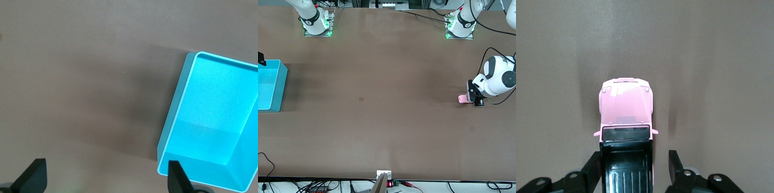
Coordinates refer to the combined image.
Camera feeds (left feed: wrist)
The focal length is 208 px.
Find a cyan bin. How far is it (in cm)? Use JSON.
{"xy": [175, 116], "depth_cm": 47.1}
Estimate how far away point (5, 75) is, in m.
0.576
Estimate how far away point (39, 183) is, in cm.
13.7
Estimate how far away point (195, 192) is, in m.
0.108
